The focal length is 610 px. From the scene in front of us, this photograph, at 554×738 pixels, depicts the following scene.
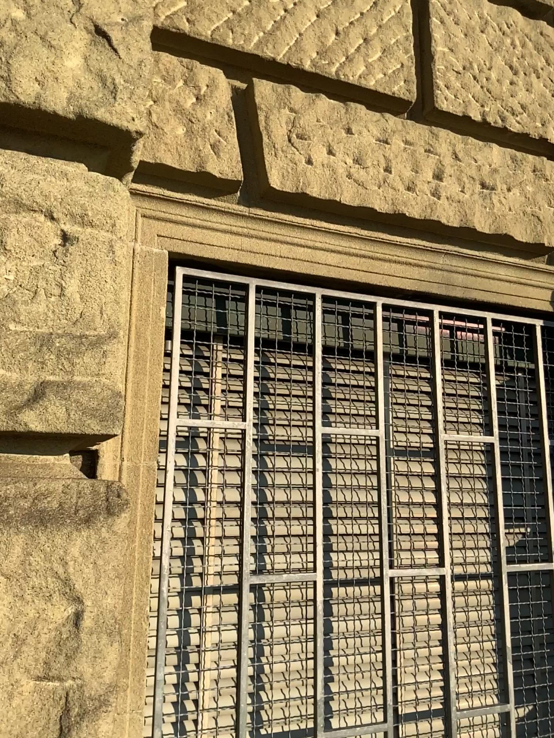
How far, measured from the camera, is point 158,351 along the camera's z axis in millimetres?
1438

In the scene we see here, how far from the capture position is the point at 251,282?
1.59 m

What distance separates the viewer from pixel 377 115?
1.70m

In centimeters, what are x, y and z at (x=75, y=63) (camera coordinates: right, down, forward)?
(-33, -49, 101)

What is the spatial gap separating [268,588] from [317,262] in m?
0.86

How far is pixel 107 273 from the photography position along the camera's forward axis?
982 mm

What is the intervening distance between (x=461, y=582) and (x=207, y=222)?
127 centimetres

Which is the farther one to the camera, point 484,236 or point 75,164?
point 484,236

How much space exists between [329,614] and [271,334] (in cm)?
74

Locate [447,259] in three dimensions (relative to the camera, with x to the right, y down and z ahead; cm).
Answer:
(50, -30, 180)

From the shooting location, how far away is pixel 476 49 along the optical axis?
1909 millimetres

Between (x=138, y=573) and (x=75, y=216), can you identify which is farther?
(x=138, y=573)

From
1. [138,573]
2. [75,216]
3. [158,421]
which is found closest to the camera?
[75,216]

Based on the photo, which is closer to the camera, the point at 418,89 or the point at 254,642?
the point at 254,642

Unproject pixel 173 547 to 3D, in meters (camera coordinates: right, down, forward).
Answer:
(-0.25, 0.46, 1.50)

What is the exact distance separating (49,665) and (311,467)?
889mm

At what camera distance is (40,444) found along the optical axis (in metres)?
0.98

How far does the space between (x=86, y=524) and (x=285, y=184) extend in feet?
3.33

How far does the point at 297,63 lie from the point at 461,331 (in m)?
0.91

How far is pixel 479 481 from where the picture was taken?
1.90 m

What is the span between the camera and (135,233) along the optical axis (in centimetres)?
142

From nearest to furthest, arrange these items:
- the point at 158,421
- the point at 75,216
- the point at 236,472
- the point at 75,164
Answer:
the point at 75,216, the point at 75,164, the point at 158,421, the point at 236,472

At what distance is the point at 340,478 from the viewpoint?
5.47ft
